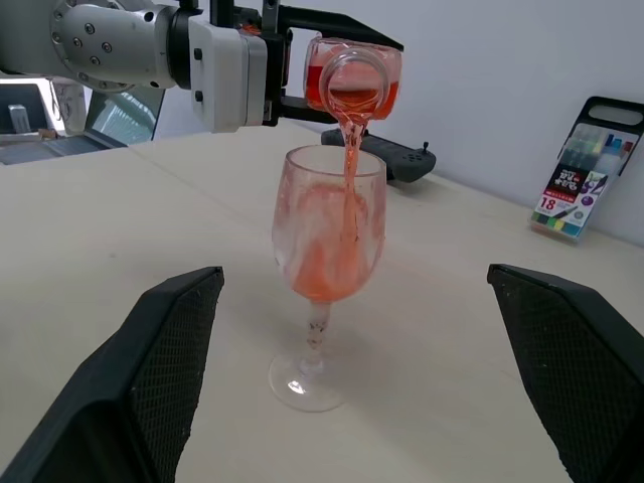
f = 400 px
So how far away from us is the drink at <349, 165> in this picture (metres)?
Looks like 0.227 m.
i need the depth for the bottle at <351, 75>
Use metres.
Somewhere near 0.217 m.
How far does pixel <380, 434> lie from the point of view of this shot (metres)?
It's 0.260 m away.
